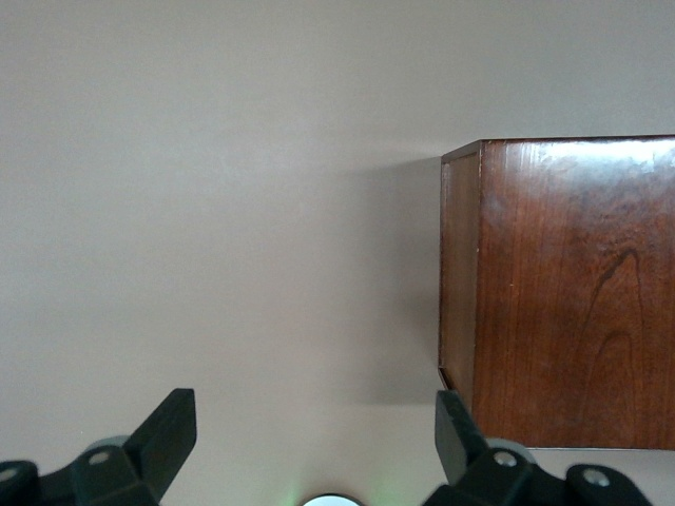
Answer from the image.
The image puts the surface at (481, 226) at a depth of 42.6 cm.
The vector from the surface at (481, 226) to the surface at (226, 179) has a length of 40.4 cm.
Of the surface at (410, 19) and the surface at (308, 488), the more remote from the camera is the surface at (308, 488).
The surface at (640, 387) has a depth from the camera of 44.2 cm.
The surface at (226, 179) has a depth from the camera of 64.5 cm.
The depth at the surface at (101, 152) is 64.8 cm.
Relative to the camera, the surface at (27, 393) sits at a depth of 72.1 cm.
